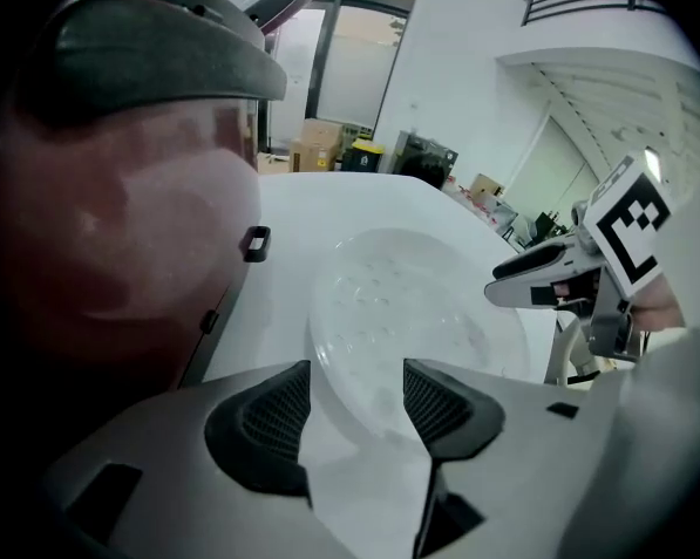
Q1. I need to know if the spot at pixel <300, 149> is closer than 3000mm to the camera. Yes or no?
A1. Yes.

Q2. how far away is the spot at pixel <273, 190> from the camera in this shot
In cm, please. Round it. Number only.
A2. 29

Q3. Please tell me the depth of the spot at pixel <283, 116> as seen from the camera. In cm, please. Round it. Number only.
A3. 195

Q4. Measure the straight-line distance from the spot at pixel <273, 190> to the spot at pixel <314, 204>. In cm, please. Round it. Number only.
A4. 9

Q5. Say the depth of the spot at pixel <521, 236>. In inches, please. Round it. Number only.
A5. 83

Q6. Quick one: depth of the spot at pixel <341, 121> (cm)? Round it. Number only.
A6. 203

